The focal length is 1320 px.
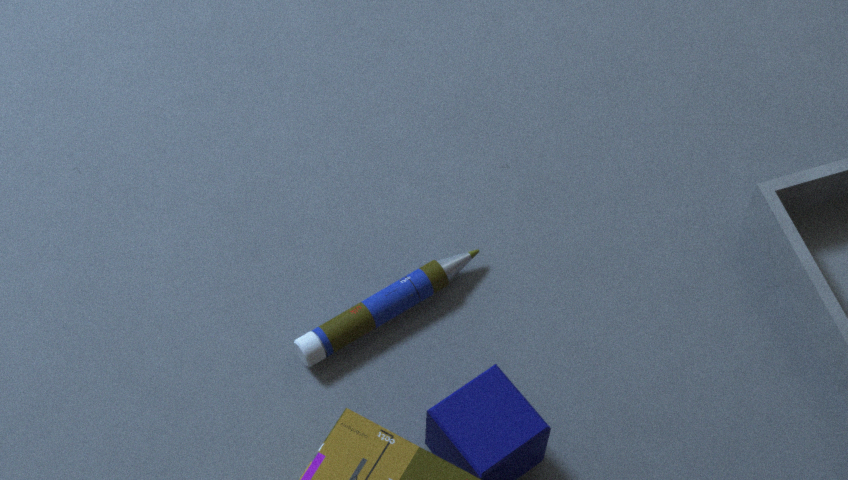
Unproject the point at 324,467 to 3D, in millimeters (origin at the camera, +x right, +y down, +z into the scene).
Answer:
(-43, 99, 575)

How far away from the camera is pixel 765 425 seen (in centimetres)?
63.3

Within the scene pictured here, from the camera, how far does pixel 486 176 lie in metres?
0.71

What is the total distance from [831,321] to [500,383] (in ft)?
0.54

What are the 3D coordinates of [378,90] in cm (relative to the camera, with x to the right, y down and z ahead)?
(-2.5, -8.3, 73.5)

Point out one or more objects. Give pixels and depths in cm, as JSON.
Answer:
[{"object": "marker", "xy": [379, 308], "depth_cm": 64.6}]

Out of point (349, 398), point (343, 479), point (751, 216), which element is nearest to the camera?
point (343, 479)

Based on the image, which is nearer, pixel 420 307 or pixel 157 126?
pixel 420 307

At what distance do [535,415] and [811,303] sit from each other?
0.516ft

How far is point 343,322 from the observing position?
0.64 meters

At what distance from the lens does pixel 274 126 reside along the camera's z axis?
72.0 cm

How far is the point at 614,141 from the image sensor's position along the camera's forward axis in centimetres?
71.9

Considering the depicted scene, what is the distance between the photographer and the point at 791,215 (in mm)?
692

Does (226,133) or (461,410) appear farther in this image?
(226,133)

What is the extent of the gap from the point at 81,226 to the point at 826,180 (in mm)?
383

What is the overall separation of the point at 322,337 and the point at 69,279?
0.14m

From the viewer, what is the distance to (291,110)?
72.6 centimetres

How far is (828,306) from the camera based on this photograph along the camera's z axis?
63.2 centimetres
